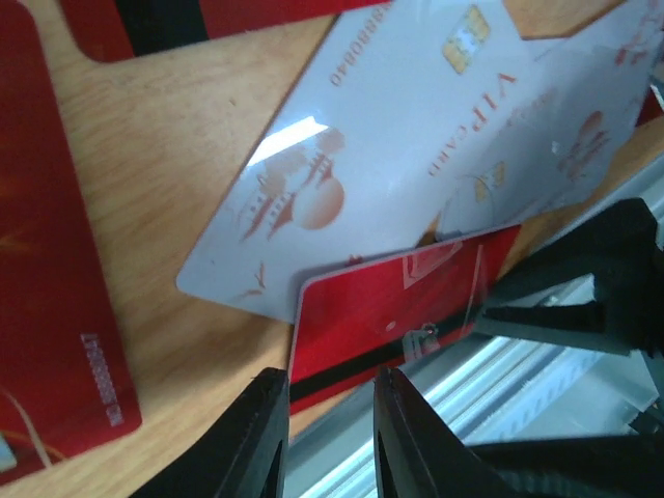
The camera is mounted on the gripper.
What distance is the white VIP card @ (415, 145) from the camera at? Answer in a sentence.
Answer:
From where the picture was taken, the white VIP card @ (415, 145) is about 9.4 cm away.
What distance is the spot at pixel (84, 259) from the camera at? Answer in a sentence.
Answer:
From where the picture was taken, the spot at pixel (84, 259) is about 6.7 cm away.
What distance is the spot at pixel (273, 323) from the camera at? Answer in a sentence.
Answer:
From where the picture was taken, the spot at pixel (273, 323) is about 10.0 cm away.
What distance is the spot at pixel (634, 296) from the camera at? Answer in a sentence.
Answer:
From where the picture was taken, the spot at pixel (634, 296) is about 15.0 cm away.
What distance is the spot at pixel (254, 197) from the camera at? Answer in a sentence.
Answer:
From where the picture was taken, the spot at pixel (254, 197) is about 7.9 cm away.
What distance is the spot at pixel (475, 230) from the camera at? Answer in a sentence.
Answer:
From where the picture was taken, the spot at pixel (475, 230) is about 12.6 cm away.
